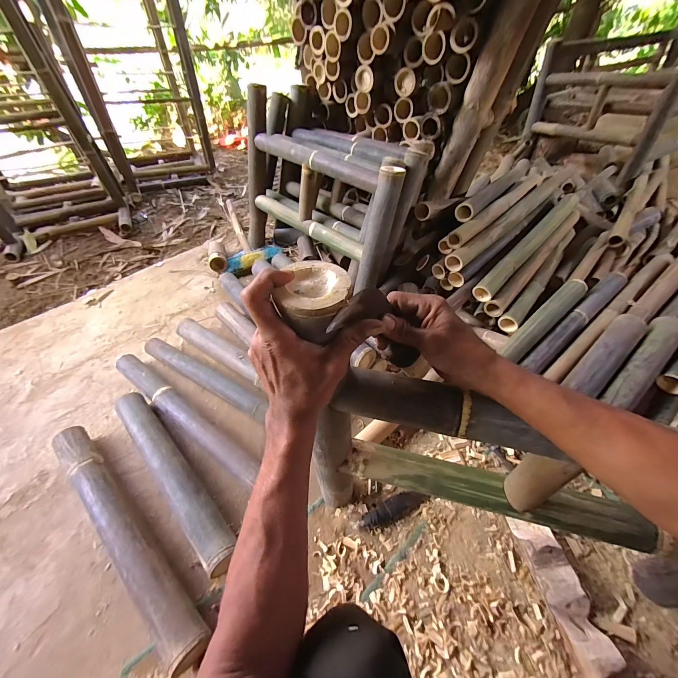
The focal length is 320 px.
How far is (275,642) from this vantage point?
0.931 feet

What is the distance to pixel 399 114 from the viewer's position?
1.123 meters

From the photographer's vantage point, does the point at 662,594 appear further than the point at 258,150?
No

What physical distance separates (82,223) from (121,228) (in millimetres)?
305

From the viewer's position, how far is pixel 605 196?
4.869 ft

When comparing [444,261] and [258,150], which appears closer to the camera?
[444,261]

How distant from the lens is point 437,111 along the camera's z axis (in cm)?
101.4

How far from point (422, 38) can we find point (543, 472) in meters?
1.159

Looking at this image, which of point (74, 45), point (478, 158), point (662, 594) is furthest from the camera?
point (74, 45)

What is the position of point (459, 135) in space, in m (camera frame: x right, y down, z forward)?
(0.393, -0.661, 1.039)

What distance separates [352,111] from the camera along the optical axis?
1.207m

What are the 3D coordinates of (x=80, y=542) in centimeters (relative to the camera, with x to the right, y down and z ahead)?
(-57.0, 44.9, 70.5)

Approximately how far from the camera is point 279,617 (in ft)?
0.953

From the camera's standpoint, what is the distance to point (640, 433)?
274 millimetres

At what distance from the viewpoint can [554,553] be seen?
618 millimetres

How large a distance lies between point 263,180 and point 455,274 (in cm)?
83.9

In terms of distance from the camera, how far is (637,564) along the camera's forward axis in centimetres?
62.2

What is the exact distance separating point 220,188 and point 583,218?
229.5cm

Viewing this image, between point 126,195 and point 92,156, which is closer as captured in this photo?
point 92,156

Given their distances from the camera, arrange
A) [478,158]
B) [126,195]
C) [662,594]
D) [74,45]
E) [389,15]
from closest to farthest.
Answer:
[662,594]
[389,15]
[478,158]
[74,45]
[126,195]

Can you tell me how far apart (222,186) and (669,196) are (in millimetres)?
2704

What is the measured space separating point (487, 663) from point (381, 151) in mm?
1302

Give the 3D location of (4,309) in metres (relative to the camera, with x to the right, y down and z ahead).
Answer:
(-1.657, -0.146, 1.585)
